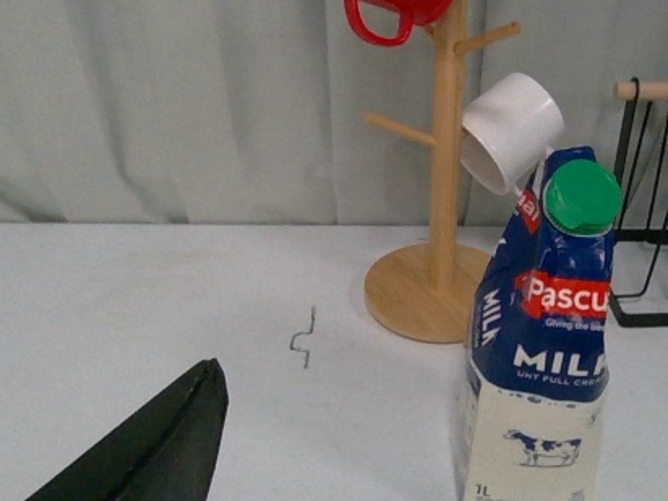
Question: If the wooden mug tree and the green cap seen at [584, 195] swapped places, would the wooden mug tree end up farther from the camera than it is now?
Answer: No

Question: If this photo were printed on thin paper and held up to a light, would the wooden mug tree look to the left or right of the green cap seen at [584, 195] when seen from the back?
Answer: Right

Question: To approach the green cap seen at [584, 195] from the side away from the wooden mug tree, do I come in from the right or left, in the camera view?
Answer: Right

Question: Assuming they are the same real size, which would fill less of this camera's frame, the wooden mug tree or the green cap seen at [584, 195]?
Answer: The wooden mug tree

